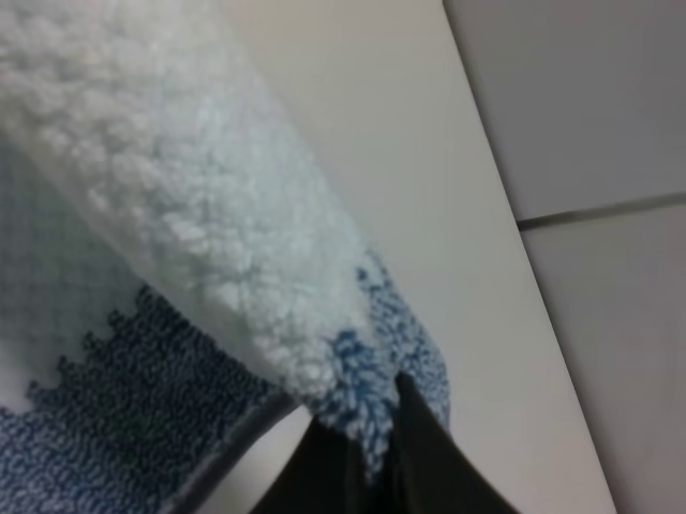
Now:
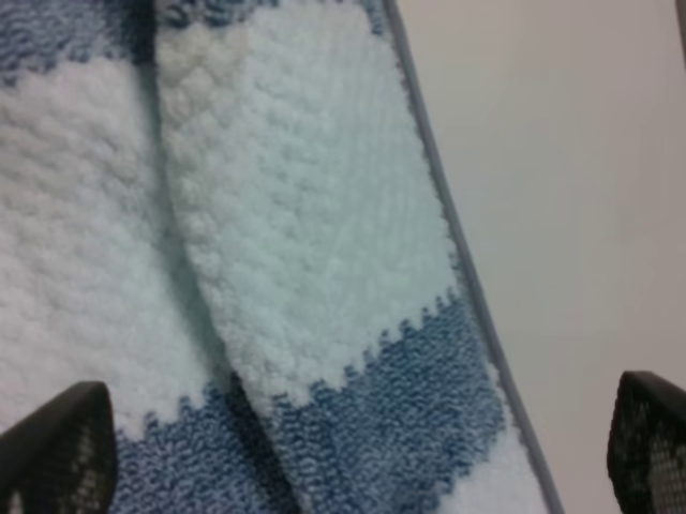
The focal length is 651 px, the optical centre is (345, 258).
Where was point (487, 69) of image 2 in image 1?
out of view
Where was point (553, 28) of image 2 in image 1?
out of view
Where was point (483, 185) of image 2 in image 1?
out of view
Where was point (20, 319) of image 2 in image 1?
out of view
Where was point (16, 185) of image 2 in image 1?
out of view
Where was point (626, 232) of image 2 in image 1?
out of view
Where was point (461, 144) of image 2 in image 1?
out of view
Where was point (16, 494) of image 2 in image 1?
on the gripper
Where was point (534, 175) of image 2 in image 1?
out of view
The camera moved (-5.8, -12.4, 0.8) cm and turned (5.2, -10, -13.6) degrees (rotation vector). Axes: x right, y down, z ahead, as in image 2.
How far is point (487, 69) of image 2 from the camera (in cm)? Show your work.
Match in image 1: out of view, so can't triangulate
Depth ≈ 24.4 cm
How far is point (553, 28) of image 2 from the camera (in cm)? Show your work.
Match in image 1: out of view, so can't triangulate
Depth ≈ 26.9 cm
